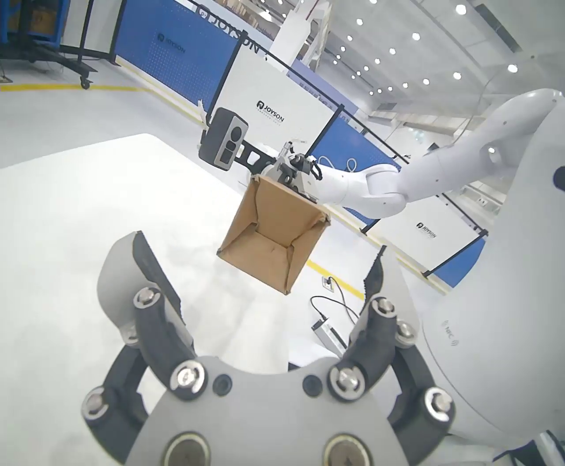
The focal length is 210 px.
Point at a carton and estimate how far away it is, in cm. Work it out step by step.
Pixel: (274, 238)
Endpoints: (249, 275), (296, 192)
Apparent size = sqrt((296 - 249)^2 + (275 - 192)^2) = 95 px
True size: about 8.9 cm
Depth = focal length * true size / apparent size = 210 * 8.9 / 95 = 19.7 cm
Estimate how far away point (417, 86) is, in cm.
533.9
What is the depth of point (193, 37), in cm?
239.3
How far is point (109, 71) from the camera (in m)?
2.39
